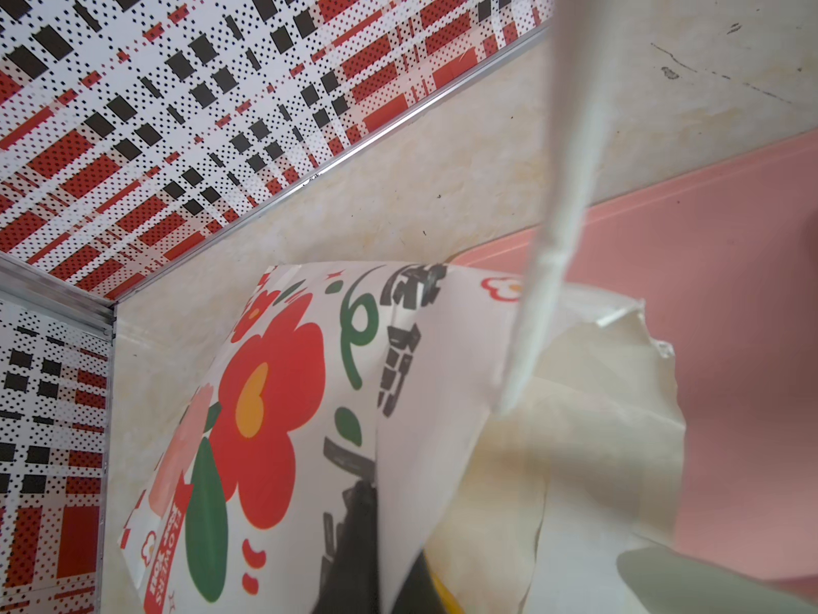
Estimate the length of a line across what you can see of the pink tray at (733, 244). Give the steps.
True span ~ 28.7 cm
Opposite edges: (714, 165), (714, 562)
Span in the image = 562 - 165 = 397 px
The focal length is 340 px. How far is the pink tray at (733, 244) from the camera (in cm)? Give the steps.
Depth = focal length * true span / span in the image = 340 * 28.7 / 397 = 24.6 cm
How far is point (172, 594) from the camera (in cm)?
13.5
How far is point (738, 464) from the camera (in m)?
0.219
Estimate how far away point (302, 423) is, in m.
0.136
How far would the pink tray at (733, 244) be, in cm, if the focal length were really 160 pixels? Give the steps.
Depth = focal length * true span / span in the image = 160 * 28.7 / 397 = 11.6 cm
